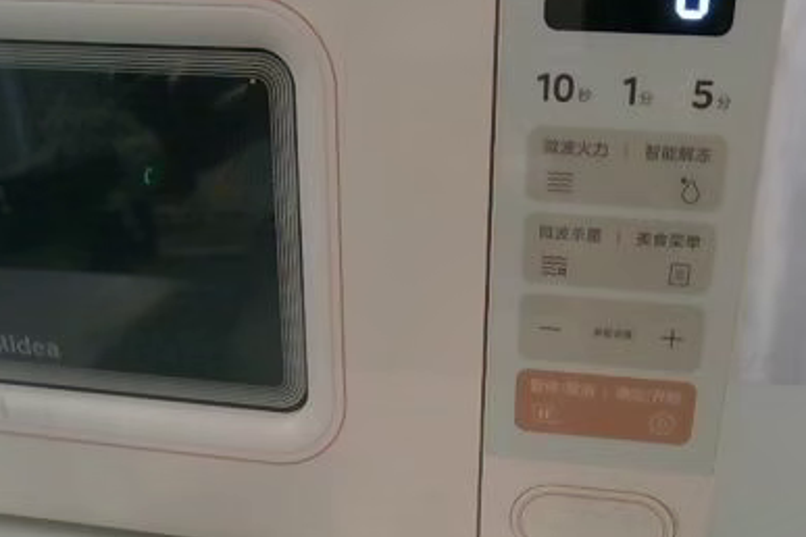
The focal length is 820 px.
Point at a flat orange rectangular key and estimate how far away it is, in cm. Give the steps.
Location: (607, 408)
Endpoints: (515, 399), (691, 414)
Size in pixels = √((691 − 515)² + (414 − 399)²) = 177 px
Real size ≈ 5.8 cm
Distance from the camera = focal length × real size / size in pixels = 820 × 5.8 / 177 = 26.9 cm
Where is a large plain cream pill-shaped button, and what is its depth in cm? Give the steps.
Location: (596, 521)
Endpoints: (511, 514), (674, 532)
Size in pixels = √((674 − 511)² + (532 − 514)²) = 164 px
Real size ≈ 5.7 cm
Distance from the camera = focal length × real size / size in pixels = 820 × 5.7 / 164 = 28.5 cm
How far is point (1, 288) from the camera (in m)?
0.299
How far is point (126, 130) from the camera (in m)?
0.269
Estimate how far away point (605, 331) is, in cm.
26.3
